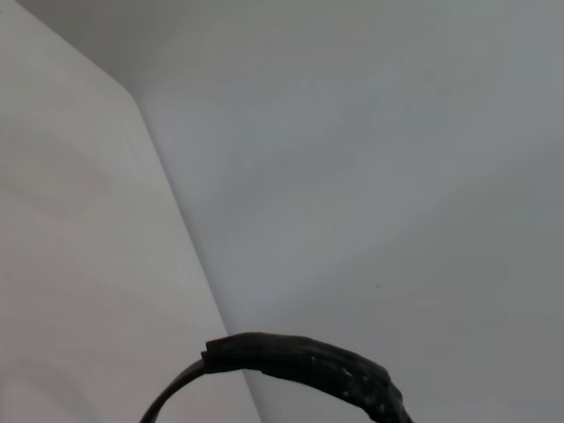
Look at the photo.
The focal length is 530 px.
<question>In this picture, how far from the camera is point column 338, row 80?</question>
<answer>roughly 591 mm</answer>
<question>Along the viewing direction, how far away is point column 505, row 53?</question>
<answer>roughly 500 mm</answer>
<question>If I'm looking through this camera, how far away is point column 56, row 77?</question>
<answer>roughly 586 mm</answer>
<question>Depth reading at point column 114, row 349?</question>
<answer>roughly 378 mm</answer>
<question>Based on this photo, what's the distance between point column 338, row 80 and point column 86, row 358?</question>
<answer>roughly 389 mm</answer>
